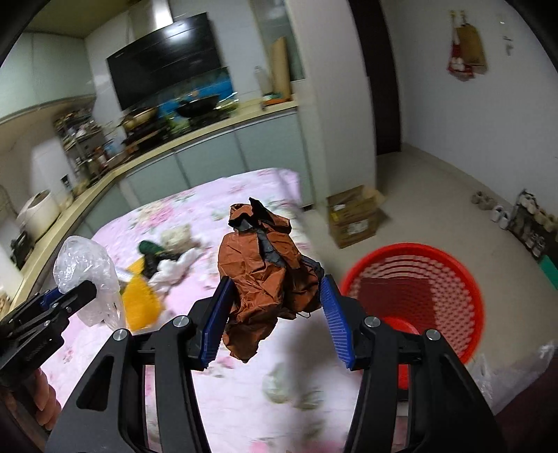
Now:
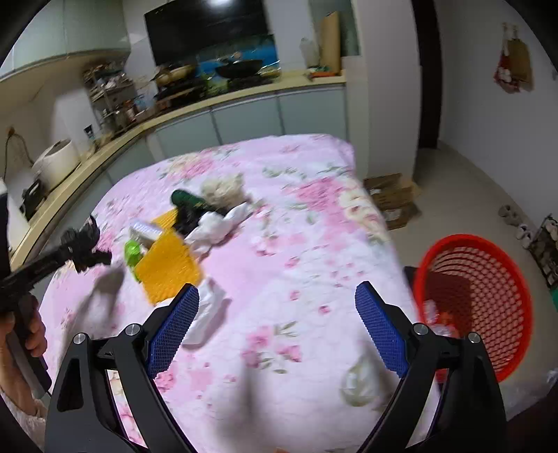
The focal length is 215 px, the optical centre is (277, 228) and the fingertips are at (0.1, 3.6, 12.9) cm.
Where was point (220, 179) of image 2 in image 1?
[174, 230]
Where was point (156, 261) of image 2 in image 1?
[129, 300]
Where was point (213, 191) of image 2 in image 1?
[168, 241]
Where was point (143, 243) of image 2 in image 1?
[121, 285]
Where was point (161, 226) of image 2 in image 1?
[134, 272]
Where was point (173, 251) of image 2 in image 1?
[141, 292]
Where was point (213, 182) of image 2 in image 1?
[169, 232]
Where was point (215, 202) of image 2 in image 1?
[171, 249]
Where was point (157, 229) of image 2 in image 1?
[131, 274]
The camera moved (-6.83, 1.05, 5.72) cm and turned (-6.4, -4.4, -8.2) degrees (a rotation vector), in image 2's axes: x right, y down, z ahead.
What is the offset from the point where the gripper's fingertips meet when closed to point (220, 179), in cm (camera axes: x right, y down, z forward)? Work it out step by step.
In image 1: (174, 230)
Lens distortion: too large to triangulate
Depth by eye ≈ 30.3 cm
Right of the camera ≈ -8.3 cm
Down from the camera ≈ -7.2 cm
From the fingertips = (right, down, depth) - fingertips = (-8.3, -7.2, 30.3) - (0.1, 3.6, 12.9) = (-8.4, -10.8, 17.4) cm
Between the fingers? no
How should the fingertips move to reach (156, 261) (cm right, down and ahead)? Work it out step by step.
In image 1: (129, 300)
Lens distortion: too large to triangulate
Depth by eye ≈ 20.5 cm
Right of the camera ≈ -13.1 cm
Down from the camera ≈ 3.5 cm
From the fingertips = (right, down, depth) - fingertips = (-13.1, 3.5, 20.5) - (0.1, 3.6, 12.9) = (-13.2, -0.1, 7.6) cm
Between the fingers? no
